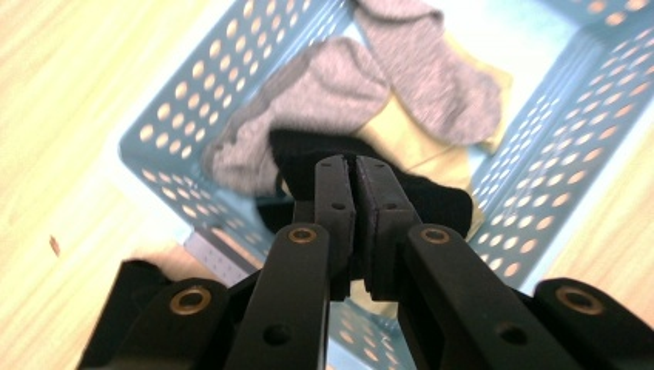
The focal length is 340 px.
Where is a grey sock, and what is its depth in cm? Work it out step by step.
Position in the image: (448, 94)
Edges: (395, 90), (449, 47)
Span in the image = √((449 − 395)² + (90 − 47)²) = 69 px
True span ≈ 4.6 cm
Depth = focal length × true span / span in the image = 340 × 4.6 / 69 = 22.7 cm
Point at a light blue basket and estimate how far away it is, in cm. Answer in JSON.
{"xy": [573, 45], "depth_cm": 25.3}
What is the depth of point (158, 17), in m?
0.266
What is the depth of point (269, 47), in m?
0.233
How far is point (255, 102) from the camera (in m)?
0.248
